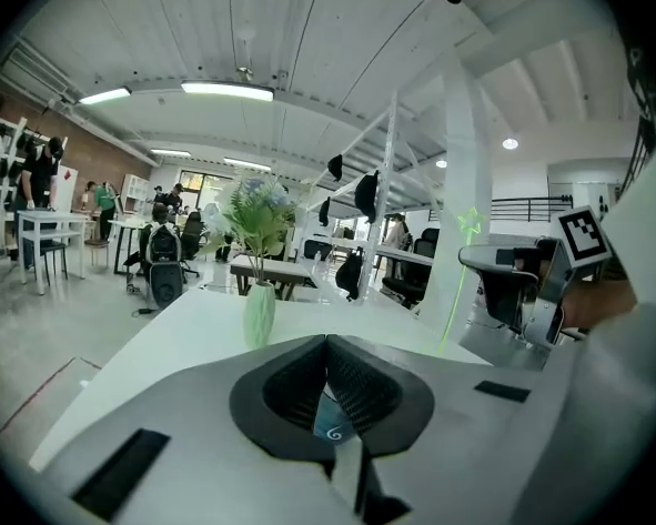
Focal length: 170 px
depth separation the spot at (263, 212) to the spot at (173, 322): 50 millimetres
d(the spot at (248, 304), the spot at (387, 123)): 1399 millimetres
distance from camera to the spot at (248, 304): 277 millimetres
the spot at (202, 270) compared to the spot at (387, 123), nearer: The spot at (387, 123)
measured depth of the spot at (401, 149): 1271 millimetres
